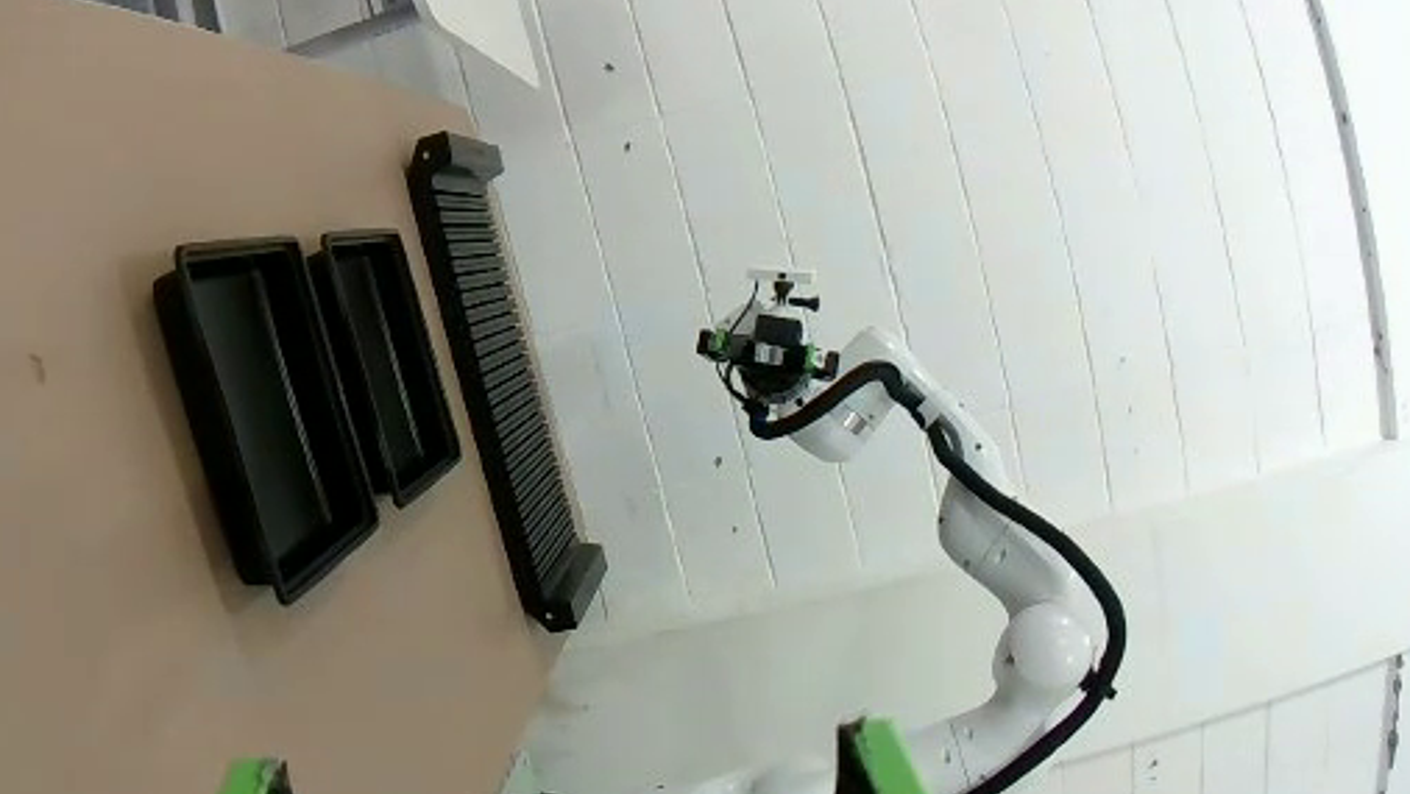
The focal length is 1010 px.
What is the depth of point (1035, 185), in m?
1.911
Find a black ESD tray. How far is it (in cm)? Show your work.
Pixel: (238, 307)
Opposite edges: (218, 244), (316, 581)
Size in pixels = √((316 - 218)² + (581 - 244)²) = 351 px
Physical size ≈ 18.9 cm
Distance from the camera = focal length × physical size / size in pixels = 1010 × 18.9 / 351 = 54.4 cm
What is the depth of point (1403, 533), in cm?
181.8
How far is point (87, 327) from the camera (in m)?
0.418
